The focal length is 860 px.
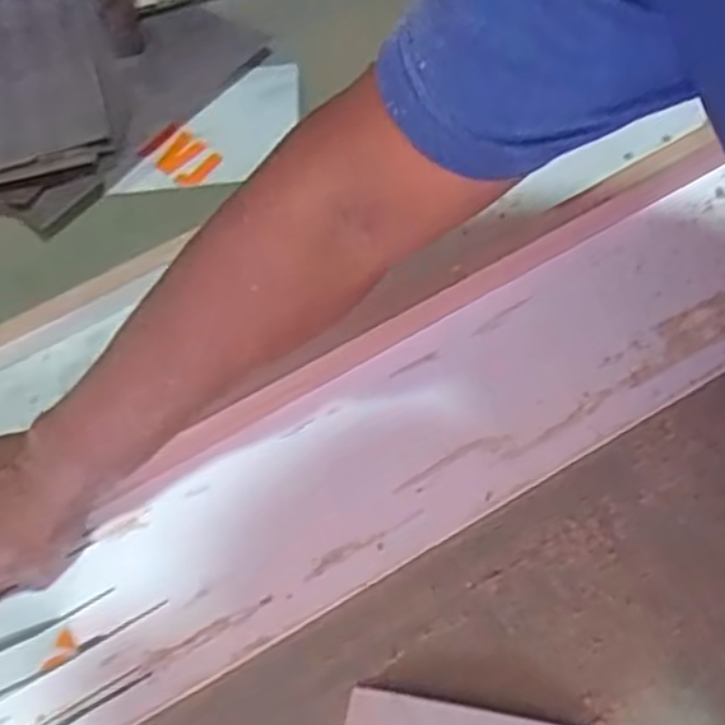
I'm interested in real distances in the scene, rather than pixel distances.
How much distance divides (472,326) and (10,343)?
32.9 centimetres

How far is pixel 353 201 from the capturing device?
0.38m

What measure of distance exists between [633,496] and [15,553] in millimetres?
387

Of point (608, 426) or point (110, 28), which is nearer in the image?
point (608, 426)

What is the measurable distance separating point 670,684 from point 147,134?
585 millimetres

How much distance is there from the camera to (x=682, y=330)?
613 millimetres

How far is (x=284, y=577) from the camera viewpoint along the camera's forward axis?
1.848 feet

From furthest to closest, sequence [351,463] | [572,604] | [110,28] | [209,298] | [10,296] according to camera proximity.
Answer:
[110,28]
[10,296]
[351,463]
[572,604]
[209,298]

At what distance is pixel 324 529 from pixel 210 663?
0.354 ft

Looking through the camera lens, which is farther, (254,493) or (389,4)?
(389,4)

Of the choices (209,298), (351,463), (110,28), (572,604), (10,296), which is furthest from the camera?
(110,28)

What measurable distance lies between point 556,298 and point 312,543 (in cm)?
25.2

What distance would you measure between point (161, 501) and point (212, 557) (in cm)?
5.6

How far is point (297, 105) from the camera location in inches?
30.03

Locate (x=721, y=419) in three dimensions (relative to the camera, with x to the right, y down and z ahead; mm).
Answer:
(248, 40, 577)

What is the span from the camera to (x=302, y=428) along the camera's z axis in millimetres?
608

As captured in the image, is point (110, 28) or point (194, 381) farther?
point (110, 28)

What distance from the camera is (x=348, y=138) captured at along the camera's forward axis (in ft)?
1.21

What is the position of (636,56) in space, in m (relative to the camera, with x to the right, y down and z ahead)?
(0.095, -0.106, 0.295)

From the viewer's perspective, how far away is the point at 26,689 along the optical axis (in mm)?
549

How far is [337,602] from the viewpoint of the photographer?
553 millimetres

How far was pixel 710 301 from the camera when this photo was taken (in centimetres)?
62.1

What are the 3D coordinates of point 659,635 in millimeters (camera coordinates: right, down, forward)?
(185, 170, 523)
